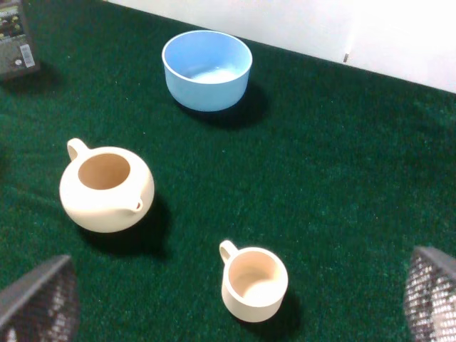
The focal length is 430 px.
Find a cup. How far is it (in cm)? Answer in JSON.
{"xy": [255, 276], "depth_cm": 41.2}
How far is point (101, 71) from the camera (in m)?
0.606
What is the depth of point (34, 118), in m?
0.537
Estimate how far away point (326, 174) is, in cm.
51.0
